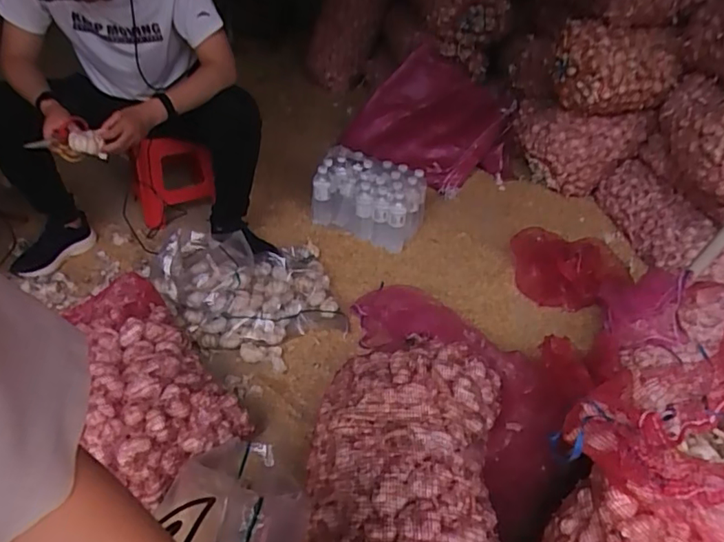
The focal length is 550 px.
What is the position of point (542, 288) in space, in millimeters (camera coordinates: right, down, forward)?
(554, 54, 1672)

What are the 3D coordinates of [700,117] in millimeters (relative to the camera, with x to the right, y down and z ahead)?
(946, -428, 1525)

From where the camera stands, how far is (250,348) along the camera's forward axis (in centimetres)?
143.9

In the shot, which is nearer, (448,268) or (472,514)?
(472,514)

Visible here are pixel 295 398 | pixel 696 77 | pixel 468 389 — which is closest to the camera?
pixel 468 389

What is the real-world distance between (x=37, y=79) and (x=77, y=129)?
359 millimetres

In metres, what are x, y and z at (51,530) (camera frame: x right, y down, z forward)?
(-0.190, 0.160, 0.335)

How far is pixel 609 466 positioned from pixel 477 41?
2118mm

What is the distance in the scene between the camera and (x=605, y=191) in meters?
1.894

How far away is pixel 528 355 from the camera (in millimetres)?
1299

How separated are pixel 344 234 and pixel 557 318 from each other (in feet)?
2.520

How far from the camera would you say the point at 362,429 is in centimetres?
95.8

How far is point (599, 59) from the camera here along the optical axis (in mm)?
1741

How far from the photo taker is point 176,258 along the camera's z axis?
1.567 meters

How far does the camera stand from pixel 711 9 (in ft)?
5.473

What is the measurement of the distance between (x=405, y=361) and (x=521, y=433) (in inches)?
10.63

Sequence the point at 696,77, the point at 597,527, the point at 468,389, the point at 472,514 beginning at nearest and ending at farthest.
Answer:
the point at 597,527, the point at 472,514, the point at 468,389, the point at 696,77

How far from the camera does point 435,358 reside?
1095 mm

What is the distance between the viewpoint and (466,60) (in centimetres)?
228.4

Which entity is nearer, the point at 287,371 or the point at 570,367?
the point at 570,367

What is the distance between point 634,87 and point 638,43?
170mm

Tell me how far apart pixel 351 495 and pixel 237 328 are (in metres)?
0.702
